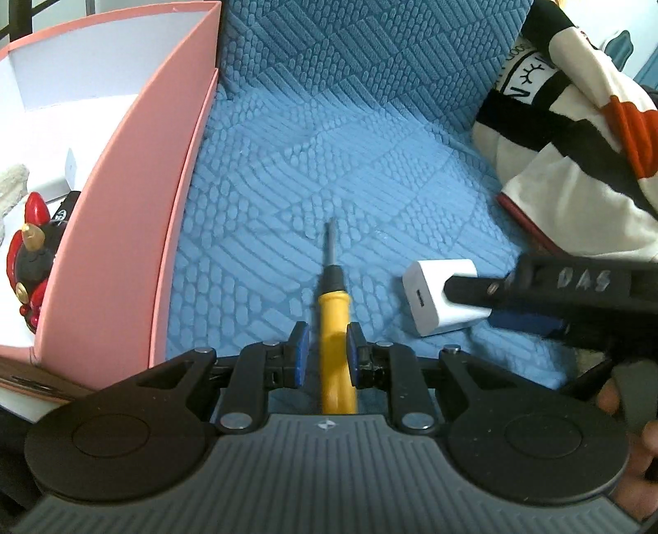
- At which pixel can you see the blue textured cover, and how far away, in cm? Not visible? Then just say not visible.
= [329, 144], 31 centimeters
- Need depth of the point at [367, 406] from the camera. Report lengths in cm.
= 17
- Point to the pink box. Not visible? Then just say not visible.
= [123, 206]
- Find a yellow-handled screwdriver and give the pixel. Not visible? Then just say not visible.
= [335, 325]
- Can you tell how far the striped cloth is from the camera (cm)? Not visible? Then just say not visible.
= 24
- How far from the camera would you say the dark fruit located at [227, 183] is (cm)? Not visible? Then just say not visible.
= not visible
